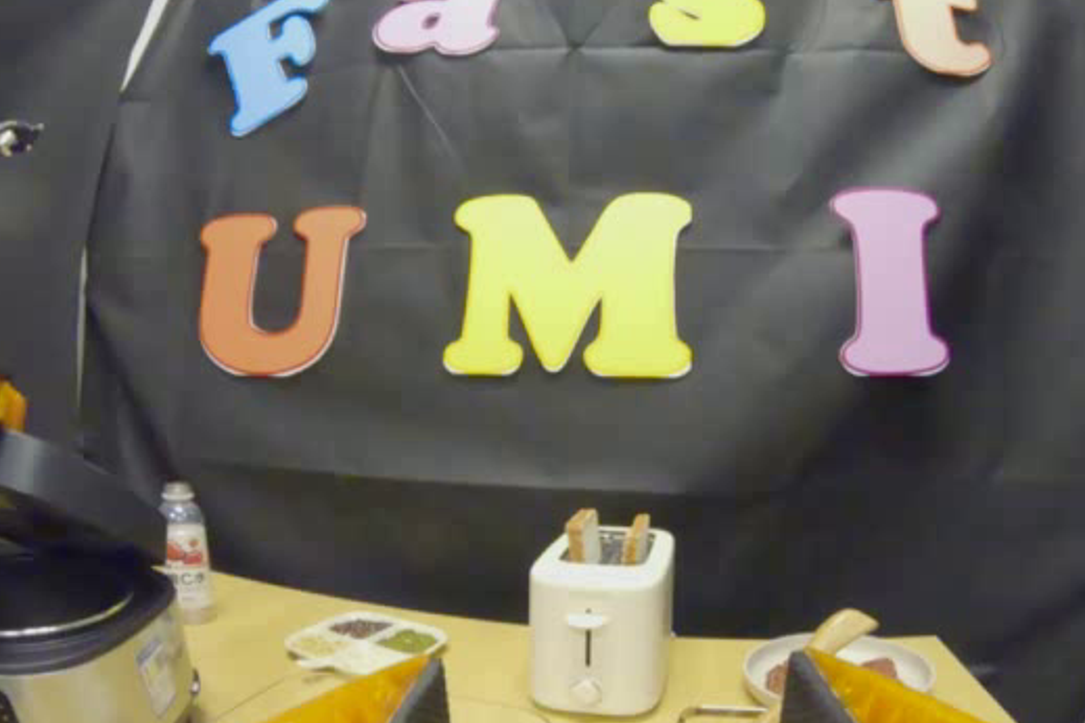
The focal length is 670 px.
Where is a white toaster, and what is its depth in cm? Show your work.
Pixel: (596, 602)
Edge pixels: (529, 617), (669, 624)
Span in pixels = √((669 − 529)² + (624 − 617)²) = 140 px
Actual span ≈ 12.4 cm
Distance = focal length × actual span / span in pixels = 670 × 12.4 / 140 = 59.3 cm
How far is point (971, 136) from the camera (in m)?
0.801
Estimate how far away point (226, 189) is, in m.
0.948
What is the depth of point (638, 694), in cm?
55.2
